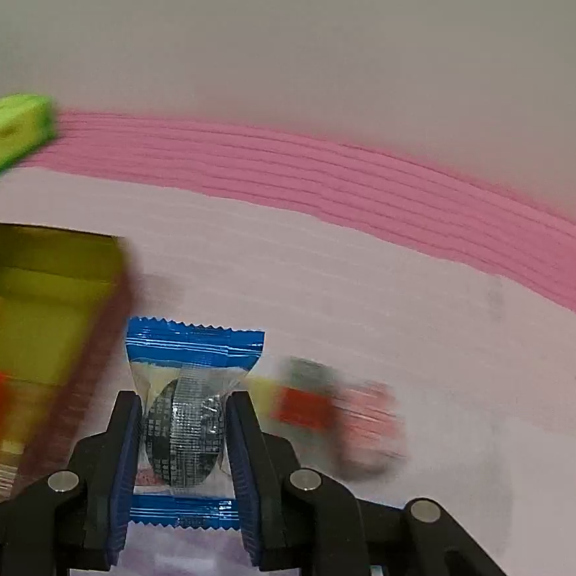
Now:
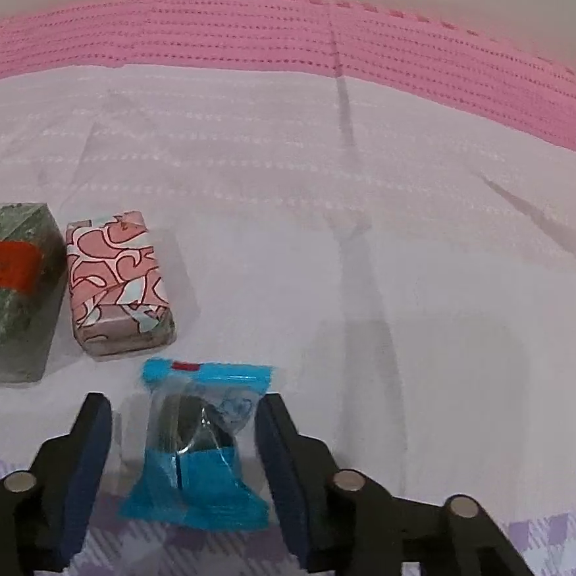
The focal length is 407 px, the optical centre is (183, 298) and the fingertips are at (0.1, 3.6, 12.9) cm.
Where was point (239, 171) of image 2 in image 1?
[425, 353]
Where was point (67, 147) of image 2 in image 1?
[300, 298]
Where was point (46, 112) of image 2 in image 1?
[277, 255]
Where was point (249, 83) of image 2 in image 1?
[431, 271]
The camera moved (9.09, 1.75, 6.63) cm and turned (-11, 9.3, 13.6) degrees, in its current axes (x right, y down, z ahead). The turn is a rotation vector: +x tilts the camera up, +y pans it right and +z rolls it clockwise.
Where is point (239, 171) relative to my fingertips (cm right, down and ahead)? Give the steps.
Same point in image 1: (425, 353)
Lens distortion: too large to triangulate
Estimated depth ≈ 18.1 cm
Right of the camera ≈ 2.6 cm
Down from the camera ≈ -5.9 cm
Offset = (right, down, depth) − fingertips = (2.6, -5.9, 18.1) − (0.1, 3.6, 12.9) = (2.5, -9.5, 5.2) cm
Between the fingers? no
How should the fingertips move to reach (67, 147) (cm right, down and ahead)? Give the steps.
Same point in image 1: (300, 298)
Lens distortion: too large to triangulate
Estimated depth ≈ 20.3 cm
Right of the camera ≈ -6.3 cm
Down from the camera ≈ -8.2 cm
Offset = (right, down, depth) − fingertips = (-6.3, -8.2, 20.3) − (0.1, 3.6, 12.9) = (-6.4, -11.8, 7.4) cm
Between the fingers? no
